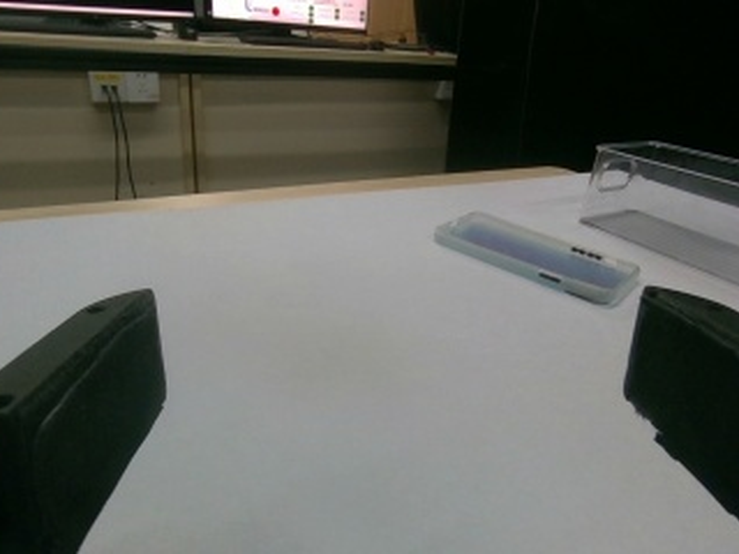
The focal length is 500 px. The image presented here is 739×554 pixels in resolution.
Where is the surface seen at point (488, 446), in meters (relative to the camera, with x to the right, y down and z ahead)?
(0.051, 0.073, 0.218)

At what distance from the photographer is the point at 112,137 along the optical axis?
1.312 m

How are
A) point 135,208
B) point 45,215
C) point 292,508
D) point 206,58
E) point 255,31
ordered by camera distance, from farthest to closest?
point 255,31, point 206,58, point 135,208, point 45,215, point 292,508

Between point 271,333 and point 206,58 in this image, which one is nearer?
point 271,333

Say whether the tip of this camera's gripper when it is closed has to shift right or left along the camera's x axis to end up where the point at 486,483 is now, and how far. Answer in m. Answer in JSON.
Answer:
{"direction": "right", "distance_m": 0.041}

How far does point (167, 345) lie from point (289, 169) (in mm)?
1498

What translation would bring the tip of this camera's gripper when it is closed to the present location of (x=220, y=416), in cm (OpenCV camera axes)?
(-6.9, 5.4, 10.1)

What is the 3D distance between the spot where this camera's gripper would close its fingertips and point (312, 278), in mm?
225

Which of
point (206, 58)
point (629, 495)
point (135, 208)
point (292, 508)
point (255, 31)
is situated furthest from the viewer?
point (255, 31)

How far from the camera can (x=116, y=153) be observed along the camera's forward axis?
133.8 cm

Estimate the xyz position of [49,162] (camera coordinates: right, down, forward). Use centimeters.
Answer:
(-83.6, -29.9, 125.4)

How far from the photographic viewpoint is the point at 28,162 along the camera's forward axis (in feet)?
4.028

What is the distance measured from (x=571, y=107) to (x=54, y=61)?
48.01 inches

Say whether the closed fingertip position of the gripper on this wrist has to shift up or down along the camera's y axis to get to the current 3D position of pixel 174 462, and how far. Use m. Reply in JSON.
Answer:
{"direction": "down", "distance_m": 0.066}

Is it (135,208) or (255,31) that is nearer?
(135,208)

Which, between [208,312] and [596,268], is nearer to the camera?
[208,312]

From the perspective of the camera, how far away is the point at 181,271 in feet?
1.051

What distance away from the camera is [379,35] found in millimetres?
1985

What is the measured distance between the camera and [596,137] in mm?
1292

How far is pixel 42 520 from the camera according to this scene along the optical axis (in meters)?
0.056

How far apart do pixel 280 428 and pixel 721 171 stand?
0.461m

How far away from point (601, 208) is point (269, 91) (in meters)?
1.281

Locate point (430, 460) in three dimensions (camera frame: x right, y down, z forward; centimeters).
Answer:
(2.5, 7.5, 20.7)

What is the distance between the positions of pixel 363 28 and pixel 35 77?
3.741 ft

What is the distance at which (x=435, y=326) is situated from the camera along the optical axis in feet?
0.980

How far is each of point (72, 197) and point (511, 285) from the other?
1348 mm

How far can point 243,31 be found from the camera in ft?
5.474
